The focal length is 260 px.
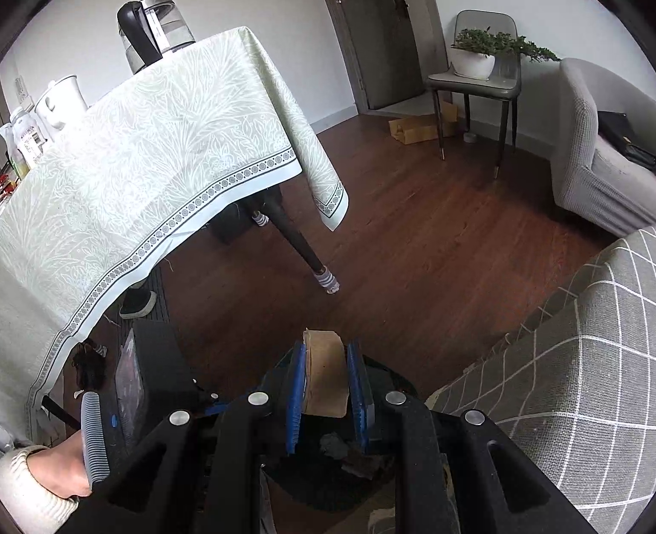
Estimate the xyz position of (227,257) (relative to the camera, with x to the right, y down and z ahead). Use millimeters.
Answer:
(-430, -43, 1069)

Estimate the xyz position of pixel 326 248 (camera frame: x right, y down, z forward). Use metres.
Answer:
(-0.005, -0.067, 0.939)

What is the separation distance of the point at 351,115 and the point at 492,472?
2.312 metres

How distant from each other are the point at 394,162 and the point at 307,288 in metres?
0.826

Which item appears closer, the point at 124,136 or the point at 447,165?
the point at 124,136

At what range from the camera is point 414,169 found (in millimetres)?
1155

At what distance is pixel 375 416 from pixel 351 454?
50.7 centimetres

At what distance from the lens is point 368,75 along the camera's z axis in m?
1.743

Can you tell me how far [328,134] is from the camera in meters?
1.766

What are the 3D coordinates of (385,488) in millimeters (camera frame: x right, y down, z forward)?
(124, 466, 399)

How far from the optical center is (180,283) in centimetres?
105.3

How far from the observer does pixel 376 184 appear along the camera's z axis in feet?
3.727

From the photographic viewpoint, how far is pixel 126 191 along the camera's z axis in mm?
288

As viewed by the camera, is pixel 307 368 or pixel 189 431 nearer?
pixel 189 431

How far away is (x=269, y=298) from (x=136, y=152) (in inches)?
25.40

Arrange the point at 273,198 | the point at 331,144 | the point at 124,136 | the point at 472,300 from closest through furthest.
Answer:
the point at 124,136, the point at 273,198, the point at 472,300, the point at 331,144

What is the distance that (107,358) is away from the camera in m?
0.863

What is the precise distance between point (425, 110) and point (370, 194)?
1.274 metres

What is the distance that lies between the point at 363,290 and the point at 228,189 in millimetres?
505

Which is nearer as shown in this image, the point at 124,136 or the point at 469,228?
the point at 124,136

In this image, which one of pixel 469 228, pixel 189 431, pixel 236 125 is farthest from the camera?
pixel 469 228

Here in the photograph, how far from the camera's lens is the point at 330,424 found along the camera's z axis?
52.9 cm

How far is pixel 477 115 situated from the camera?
46.77 inches
